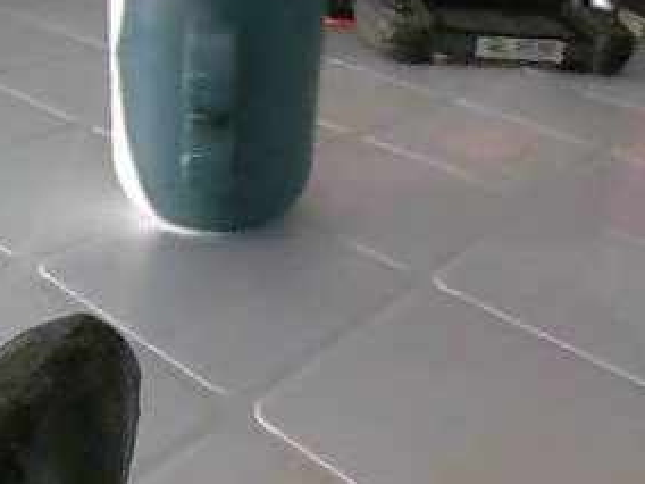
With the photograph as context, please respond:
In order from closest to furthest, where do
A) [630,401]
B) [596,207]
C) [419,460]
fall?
[419,460]
[630,401]
[596,207]

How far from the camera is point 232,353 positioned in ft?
0.912

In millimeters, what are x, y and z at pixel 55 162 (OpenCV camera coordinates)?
(-119, -35, 417)

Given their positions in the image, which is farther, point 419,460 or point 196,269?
point 196,269

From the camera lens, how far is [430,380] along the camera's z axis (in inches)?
10.74

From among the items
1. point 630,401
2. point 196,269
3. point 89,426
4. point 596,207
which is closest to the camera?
point 89,426

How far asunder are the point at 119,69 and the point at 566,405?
0.188 meters

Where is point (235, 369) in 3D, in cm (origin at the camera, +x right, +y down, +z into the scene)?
(-2.6, 3.7, 27.0)

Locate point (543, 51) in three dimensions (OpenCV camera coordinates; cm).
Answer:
(15.6, -13.4, 65.6)

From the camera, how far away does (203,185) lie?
0.330 metres

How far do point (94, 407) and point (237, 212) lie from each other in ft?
0.840

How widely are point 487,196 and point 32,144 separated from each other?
21.2 cm

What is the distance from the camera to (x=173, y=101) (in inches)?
12.42

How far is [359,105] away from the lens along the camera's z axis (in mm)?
544

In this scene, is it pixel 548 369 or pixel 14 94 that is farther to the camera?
pixel 14 94

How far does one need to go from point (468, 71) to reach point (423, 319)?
0.373 metres

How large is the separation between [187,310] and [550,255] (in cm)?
15.3

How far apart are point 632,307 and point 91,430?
0.281 metres

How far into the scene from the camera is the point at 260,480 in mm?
224

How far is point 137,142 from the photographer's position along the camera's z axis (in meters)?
0.330

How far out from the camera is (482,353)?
0.292m

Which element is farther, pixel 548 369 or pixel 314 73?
pixel 314 73

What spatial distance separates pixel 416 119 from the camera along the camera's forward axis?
1.720ft
